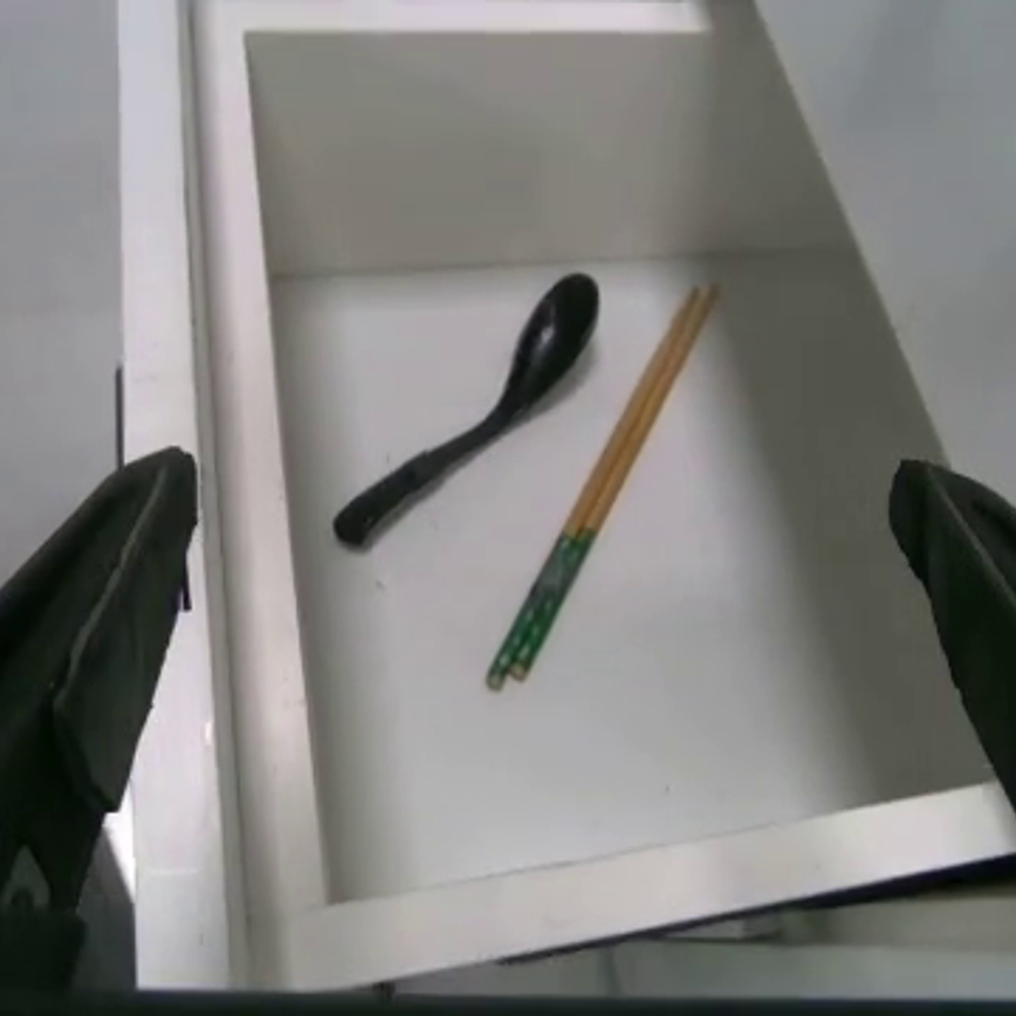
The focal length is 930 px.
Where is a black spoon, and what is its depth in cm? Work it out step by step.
Location: (551, 342)
Edge pixels: (354, 546), (597, 290)
Size in pixels = sqrt((597 - 354)^2 + (546 - 290)^2) = 353 px
Real size: about 16.4 cm
Distance = focal length * real size / size in pixels = 930 * 16.4 / 353 = 43.2 cm
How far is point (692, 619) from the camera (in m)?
0.40
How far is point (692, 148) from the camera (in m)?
0.41
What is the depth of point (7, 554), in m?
0.76
